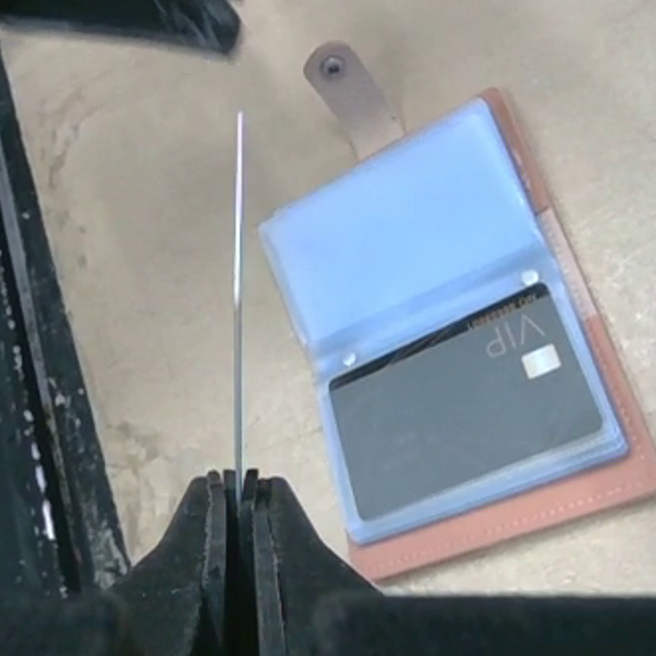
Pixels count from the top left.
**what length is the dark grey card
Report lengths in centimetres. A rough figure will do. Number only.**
9

